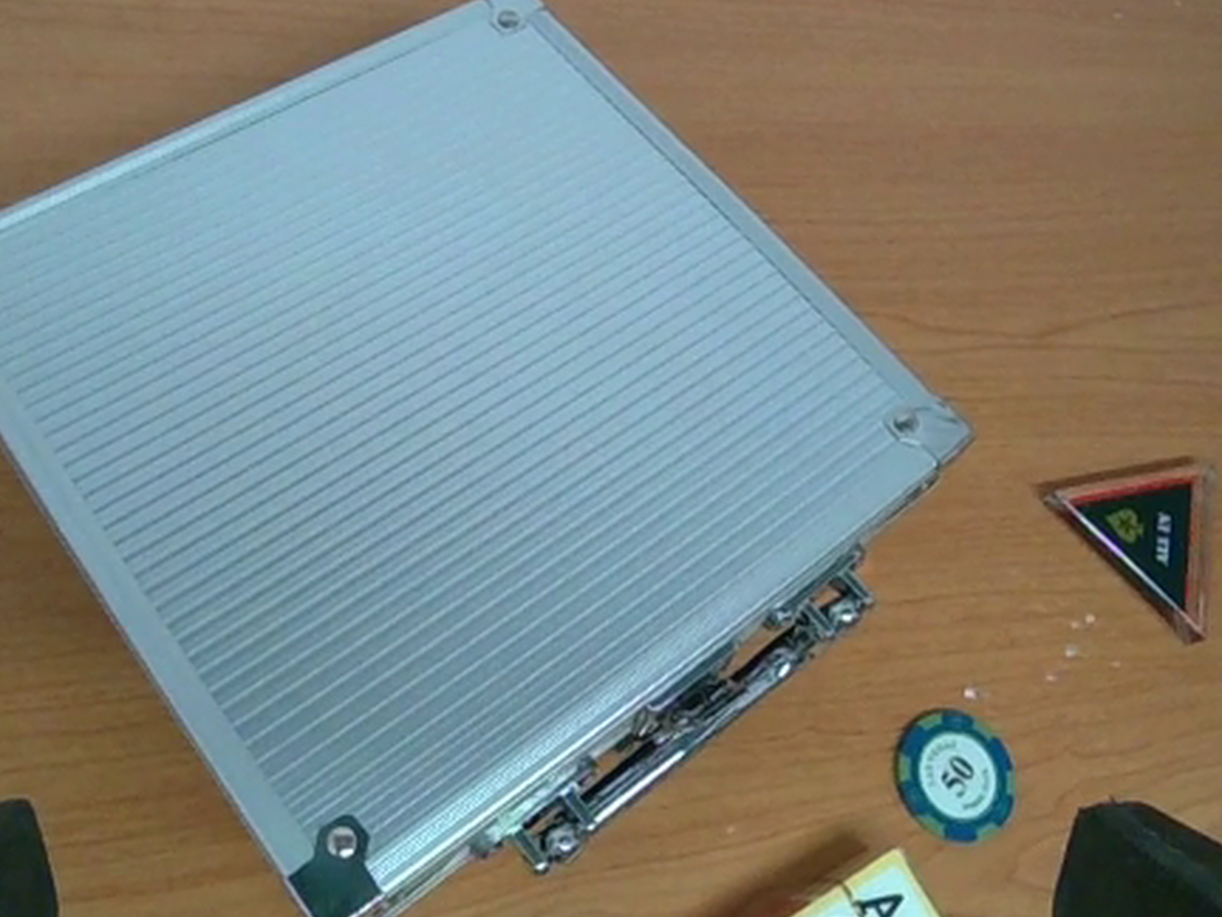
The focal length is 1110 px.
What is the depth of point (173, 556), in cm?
25.3
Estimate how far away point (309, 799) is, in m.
0.232
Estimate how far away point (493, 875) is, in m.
0.312
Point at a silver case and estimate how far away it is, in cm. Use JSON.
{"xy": [428, 411], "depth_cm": 27.6}
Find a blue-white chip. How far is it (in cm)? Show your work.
Pixel: (957, 776)
Edge pixels: (956, 711), (956, 839)
Span in the image = 839 − 711 = 128 px
Physical span ≈ 3.9 cm
Depth = focal length × physical span ÷ span in the image = 1110 × 3.9 ÷ 128 = 33.8 cm
